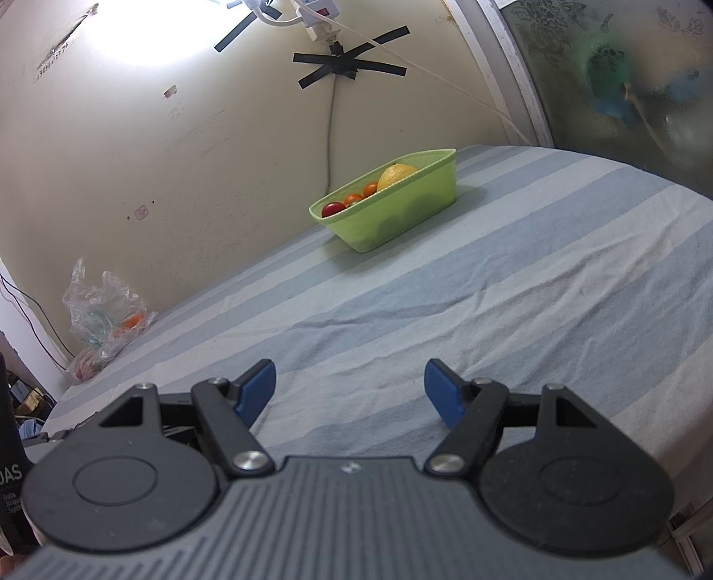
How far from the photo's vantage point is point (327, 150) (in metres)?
0.58

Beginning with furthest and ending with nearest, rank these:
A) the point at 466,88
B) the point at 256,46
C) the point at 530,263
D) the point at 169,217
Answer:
the point at 169,217 → the point at 466,88 → the point at 256,46 → the point at 530,263

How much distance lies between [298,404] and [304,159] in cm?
49.8

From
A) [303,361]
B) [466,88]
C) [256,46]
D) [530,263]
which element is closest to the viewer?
[530,263]

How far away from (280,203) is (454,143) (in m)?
0.36

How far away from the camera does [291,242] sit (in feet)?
1.99

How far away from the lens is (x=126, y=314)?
642 mm

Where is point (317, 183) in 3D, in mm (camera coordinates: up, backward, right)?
(198, -612, -61)

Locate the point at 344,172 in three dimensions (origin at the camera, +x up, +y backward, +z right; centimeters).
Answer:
(21.7, -60.6, -1.0)

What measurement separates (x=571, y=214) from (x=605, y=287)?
0.09 m

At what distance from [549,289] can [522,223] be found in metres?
0.09

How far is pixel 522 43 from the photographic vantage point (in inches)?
16.11

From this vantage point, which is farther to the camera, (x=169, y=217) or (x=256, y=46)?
(x=169, y=217)

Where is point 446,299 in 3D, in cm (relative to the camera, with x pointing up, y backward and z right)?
(-0.8, -22.4, 6.6)

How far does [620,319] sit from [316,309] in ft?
0.79

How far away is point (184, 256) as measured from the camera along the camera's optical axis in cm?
65.3

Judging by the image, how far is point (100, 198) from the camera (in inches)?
22.67

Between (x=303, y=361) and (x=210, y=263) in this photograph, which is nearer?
(x=303, y=361)

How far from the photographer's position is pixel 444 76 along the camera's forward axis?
1.737 ft

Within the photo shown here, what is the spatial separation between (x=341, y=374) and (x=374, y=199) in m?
0.18

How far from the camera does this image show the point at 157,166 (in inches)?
22.27

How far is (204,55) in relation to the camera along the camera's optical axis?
0.48m

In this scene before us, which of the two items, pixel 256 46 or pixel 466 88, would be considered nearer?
pixel 256 46
